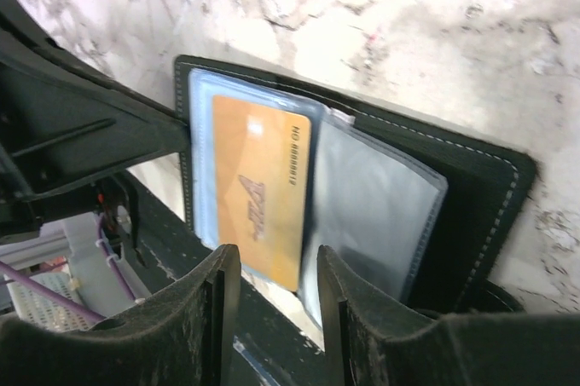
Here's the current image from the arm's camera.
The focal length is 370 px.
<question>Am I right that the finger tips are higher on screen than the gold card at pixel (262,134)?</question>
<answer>No.</answer>
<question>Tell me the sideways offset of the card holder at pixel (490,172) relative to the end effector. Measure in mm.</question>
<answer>Centering the tool tip on the card holder at pixel (490,172) calls for a sideways translation of 63 mm right.</answer>
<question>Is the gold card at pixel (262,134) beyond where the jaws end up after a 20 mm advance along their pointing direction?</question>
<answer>yes</answer>
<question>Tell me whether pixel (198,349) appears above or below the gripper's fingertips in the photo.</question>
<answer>In the photo, pixel (198,349) is below the gripper's fingertips.</answer>
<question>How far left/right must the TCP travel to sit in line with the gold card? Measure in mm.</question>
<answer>The side-to-side move that centers the gripper on the gold card is 7 mm left.</answer>
